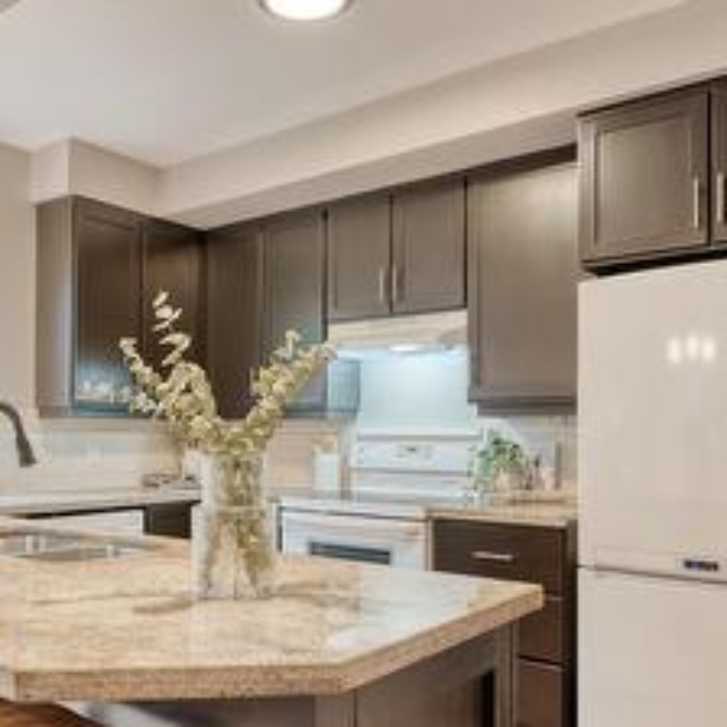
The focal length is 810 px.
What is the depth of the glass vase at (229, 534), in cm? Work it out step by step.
Endpoints: (232, 455), (234, 599)
True size ≈ 25.7 cm
Size in pixels = √((234 − 232)² + (599 − 455)²) = 144 px
Distance from the camera = focal length × true size / size in pixels = 810 × 25.7 / 144 = 144.6 cm
